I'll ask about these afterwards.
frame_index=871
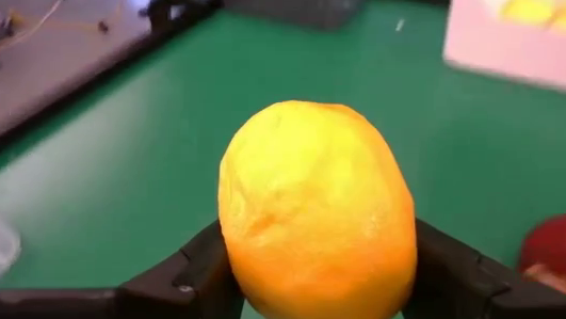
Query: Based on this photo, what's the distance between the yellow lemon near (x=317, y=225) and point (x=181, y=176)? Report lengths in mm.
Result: About 242 millimeters
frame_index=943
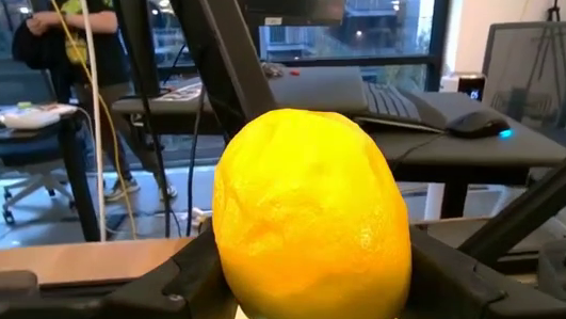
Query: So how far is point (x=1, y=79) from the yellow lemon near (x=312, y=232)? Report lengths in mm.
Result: About 3423 millimeters
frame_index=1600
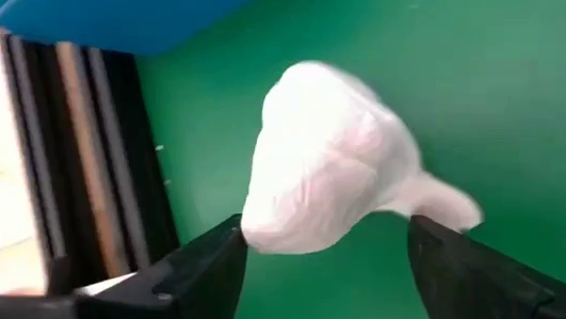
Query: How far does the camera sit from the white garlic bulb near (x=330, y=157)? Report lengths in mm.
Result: About 101 millimeters
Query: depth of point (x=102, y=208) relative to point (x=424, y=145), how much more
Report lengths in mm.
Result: About 46 millimeters
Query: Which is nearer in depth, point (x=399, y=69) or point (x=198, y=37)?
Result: Point (x=399, y=69)
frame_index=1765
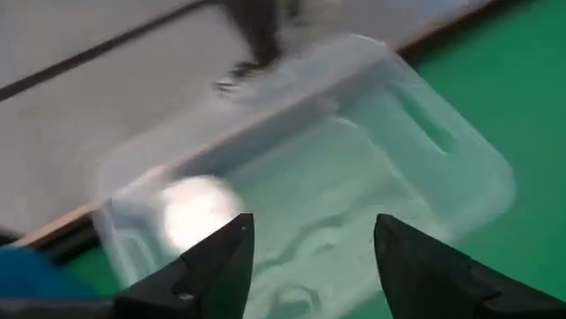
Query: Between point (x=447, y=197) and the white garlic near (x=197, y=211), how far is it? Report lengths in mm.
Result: About 181 millimeters
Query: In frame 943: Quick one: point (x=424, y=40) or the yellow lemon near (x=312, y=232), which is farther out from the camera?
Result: Point (x=424, y=40)
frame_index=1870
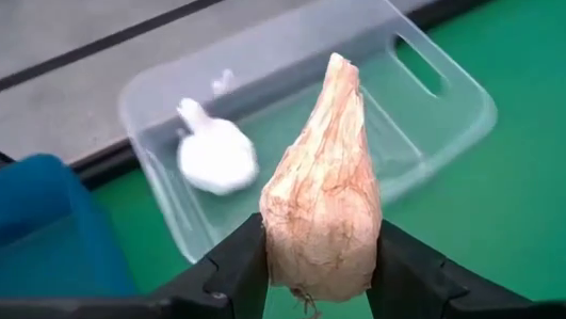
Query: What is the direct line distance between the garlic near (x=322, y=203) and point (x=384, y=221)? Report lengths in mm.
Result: About 22 millimeters
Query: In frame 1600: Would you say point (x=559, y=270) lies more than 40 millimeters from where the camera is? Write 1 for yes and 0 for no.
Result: 1
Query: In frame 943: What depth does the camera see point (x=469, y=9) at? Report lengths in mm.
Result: About 2518 millimeters
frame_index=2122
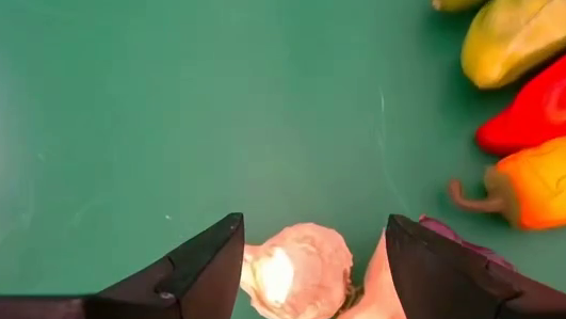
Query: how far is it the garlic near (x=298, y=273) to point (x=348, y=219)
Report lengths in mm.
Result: About 47 millimeters
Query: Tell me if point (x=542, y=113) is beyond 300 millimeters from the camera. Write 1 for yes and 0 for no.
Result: 0
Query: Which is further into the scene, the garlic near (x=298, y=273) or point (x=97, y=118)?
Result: Point (x=97, y=118)
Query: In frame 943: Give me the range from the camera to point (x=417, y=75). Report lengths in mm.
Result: About 2928 millimeters
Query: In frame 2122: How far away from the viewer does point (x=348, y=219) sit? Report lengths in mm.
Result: About 162 millimeters
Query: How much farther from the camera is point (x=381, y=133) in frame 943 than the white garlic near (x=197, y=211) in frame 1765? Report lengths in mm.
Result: 417 millimeters
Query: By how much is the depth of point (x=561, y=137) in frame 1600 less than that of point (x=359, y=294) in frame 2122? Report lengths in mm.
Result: 27 millimeters
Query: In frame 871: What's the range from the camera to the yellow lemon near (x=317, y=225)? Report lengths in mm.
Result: About 72 millimeters
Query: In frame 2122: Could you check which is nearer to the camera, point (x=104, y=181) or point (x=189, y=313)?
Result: Point (x=189, y=313)
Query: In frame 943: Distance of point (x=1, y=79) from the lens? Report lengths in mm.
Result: About 2653 millimeters
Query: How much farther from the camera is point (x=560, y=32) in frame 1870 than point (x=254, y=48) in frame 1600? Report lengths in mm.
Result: 191 millimeters
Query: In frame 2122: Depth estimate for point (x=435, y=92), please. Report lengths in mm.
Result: About 177 millimeters
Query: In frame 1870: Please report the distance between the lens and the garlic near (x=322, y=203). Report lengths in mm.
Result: About 85 millimeters
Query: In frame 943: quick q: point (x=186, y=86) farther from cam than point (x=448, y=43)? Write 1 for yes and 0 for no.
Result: 0
